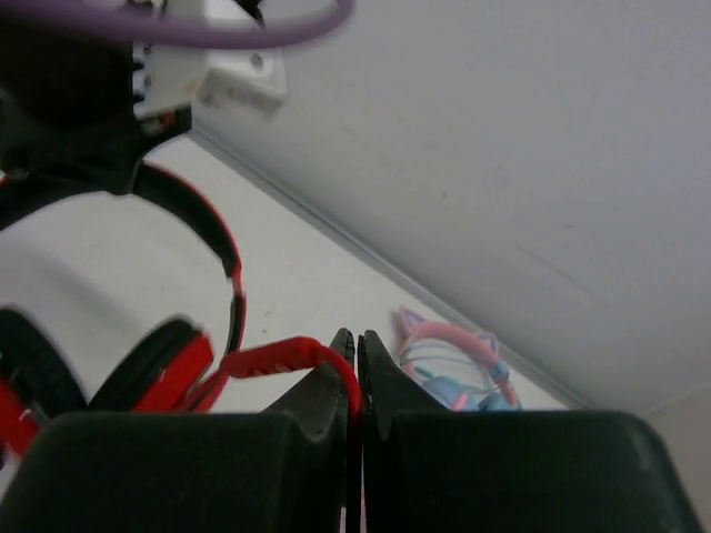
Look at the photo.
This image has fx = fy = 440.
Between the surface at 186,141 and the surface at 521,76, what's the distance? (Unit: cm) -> about 49.0 centimeters
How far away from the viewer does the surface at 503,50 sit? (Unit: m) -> about 0.525 meters
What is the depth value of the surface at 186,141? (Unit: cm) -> about 67.2 centimeters
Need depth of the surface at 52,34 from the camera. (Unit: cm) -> about 18.4 centimeters
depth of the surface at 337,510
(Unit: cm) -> about 6.1 centimeters
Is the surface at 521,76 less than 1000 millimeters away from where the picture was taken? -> yep
